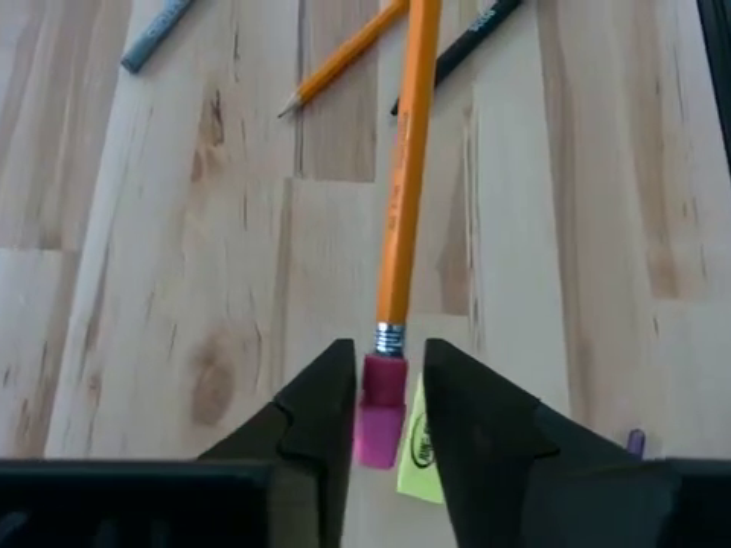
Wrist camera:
1. Report the depth value at the point at (579,457).
2.3 inches.
2. Depth of the dark pen at (462,50) minus depth of the point at (326,326)?
1.6 inches.
3. Could you check if the point at (434,294) is closer to the camera than 22 inches? Answer yes or no.
Yes.
